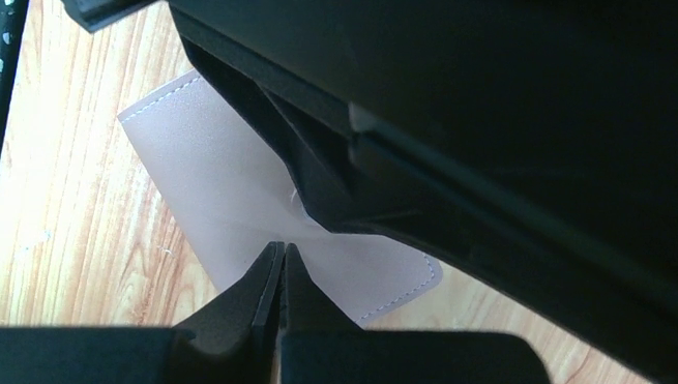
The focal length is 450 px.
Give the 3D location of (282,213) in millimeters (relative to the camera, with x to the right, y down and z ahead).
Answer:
(-21, 8, 164)

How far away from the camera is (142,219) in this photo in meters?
0.159

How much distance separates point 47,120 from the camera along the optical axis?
0.146 m

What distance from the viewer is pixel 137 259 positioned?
0.161 m

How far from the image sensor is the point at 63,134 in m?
0.148

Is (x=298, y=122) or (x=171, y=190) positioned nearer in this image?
(x=298, y=122)

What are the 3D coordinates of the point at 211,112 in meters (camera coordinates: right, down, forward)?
(-0.045, -0.028, 0.155)

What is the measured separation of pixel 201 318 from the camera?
8.2 cm

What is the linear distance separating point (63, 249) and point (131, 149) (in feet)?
0.151

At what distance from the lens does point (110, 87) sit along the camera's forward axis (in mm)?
148

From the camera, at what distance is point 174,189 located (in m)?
0.158

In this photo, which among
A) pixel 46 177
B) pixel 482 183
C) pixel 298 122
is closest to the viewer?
pixel 482 183

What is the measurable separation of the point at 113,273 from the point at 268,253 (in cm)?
7.2

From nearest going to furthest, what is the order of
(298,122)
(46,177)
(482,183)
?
(482,183) < (298,122) < (46,177)

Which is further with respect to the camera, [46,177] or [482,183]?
[46,177]

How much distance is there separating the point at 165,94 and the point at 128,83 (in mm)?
13

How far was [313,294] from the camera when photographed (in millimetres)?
97

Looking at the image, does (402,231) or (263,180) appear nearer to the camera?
(402,231)

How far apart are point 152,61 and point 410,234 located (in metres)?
0.115

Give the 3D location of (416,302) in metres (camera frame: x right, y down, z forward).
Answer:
(0.032, 0.046, 0.187)

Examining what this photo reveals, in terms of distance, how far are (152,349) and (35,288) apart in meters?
0.161

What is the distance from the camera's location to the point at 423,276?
175 millimetres

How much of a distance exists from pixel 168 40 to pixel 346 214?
0.091 meters
